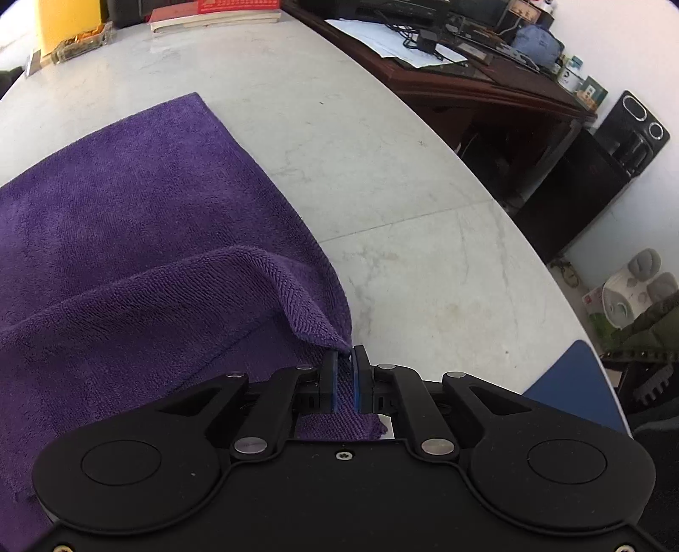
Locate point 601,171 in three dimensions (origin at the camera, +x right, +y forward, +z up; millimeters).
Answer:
(1075, 934, 462)

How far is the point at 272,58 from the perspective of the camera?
1.168ft

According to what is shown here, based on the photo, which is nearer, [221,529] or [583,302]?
[221,529]

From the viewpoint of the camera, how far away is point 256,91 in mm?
298

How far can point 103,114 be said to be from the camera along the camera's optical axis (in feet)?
0.804

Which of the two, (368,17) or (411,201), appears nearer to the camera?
(411,201)

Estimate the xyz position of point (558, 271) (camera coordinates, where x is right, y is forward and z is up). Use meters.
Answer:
(1.139, 1.398, 0.054)

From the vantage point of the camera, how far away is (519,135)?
1.098 metres

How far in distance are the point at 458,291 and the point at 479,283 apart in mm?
23

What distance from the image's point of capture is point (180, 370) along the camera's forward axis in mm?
146

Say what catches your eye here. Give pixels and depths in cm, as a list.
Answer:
- dark desk (487, 85): 59.3 cm

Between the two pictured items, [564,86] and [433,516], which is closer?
[433,516]

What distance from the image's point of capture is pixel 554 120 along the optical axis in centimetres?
100.4

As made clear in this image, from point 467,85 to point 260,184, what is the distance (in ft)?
1.975

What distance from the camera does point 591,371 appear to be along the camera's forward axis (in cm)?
20.4

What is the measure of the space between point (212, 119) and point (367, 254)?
194mm

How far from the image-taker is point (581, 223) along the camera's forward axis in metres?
1.109

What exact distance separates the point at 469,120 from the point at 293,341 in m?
0.897
